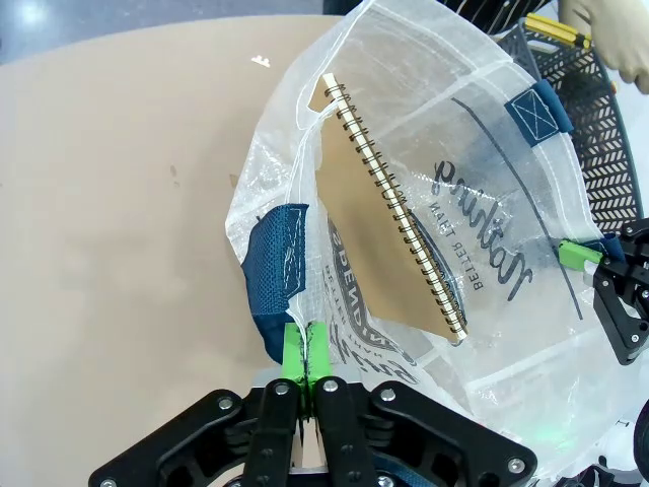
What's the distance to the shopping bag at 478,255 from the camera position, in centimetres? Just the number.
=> 29.6
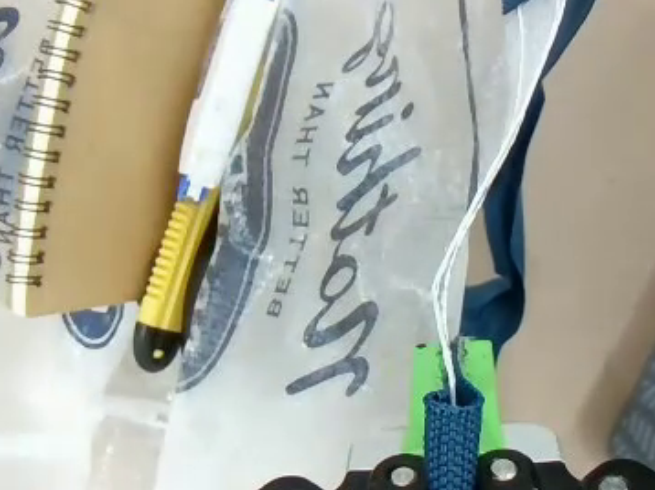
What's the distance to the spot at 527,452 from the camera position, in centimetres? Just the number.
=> 11.8
